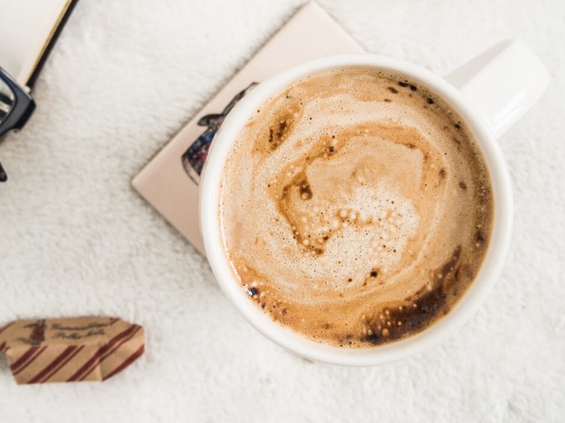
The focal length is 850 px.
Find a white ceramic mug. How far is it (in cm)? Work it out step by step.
Position in the image: (483, 114)
Edges: (236, 305), (541, 65)
Size in pixels = sqrt((541 - 236)**2 + (305 - 65)**2) = 388 px
True size ~ 10.8 cm
Depth = focal length * true size / size in pixels = 850 * 10.8 / 388 = 23.7 cm
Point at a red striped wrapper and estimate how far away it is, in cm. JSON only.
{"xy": [67, 348], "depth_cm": 28.4}
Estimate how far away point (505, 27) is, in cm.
29.2
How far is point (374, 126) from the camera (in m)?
0.25
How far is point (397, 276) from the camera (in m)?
0.25
